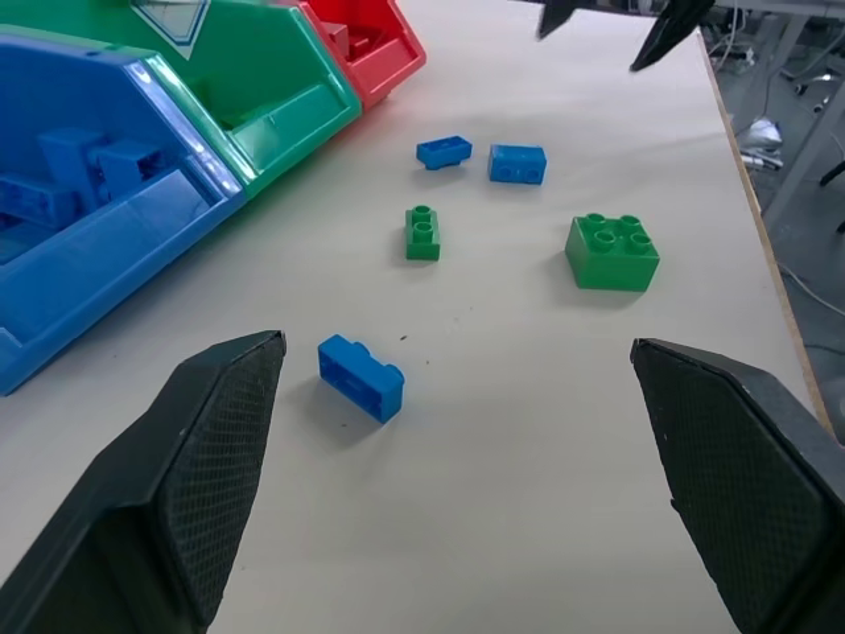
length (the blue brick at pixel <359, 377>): 3.4 cm
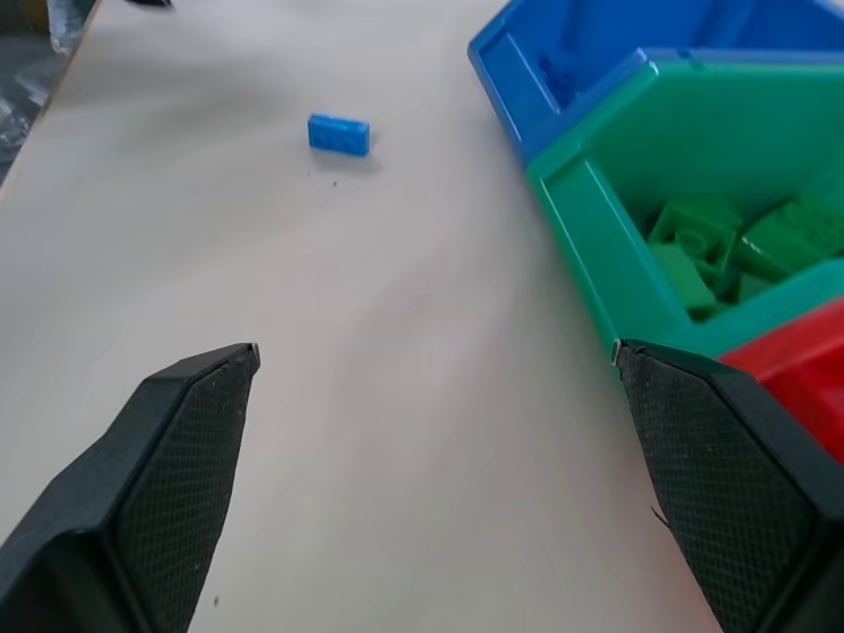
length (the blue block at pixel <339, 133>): 3.4 cm
